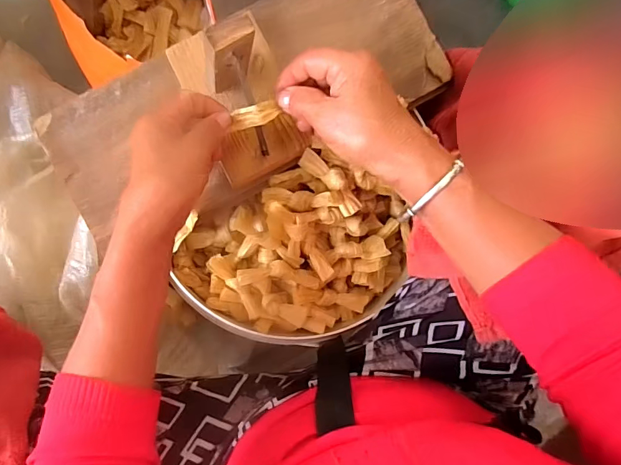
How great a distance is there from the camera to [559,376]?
30.9 cm

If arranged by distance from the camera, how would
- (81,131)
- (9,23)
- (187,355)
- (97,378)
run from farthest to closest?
(9,23)
(187,355)
(81,131)
(97,378)

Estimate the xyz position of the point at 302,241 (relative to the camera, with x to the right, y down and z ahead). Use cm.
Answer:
(-1.0, 1.0, 41.4)

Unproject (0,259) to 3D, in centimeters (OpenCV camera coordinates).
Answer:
(-36.5, 3.2, 45.6)

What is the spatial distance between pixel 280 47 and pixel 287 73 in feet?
0.33

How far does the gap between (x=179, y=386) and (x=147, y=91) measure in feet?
0.97

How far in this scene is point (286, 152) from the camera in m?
0.41

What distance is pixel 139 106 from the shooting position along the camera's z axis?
1.367 ft

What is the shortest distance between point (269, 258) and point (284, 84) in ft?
0.54

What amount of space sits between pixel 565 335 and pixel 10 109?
2.259 ft

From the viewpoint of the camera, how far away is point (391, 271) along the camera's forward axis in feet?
1.54

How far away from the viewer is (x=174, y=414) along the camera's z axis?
38.1cm

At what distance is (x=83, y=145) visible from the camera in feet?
1.32

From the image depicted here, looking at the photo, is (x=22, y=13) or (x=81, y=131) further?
(x=22, y=13)

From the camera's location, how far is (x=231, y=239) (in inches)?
17.36

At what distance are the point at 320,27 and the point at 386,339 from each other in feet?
1.04

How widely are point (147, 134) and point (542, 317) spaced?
31.2 cm

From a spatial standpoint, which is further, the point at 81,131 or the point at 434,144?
the point at 81,131

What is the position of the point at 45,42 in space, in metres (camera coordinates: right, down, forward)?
(-0.458, -0.327, 0.708)

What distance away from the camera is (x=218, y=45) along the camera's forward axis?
0.991 ft

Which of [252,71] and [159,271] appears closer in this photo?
[159,271]

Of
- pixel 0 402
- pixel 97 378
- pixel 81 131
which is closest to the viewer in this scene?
pixel 97 378

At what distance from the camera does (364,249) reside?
42.7cm
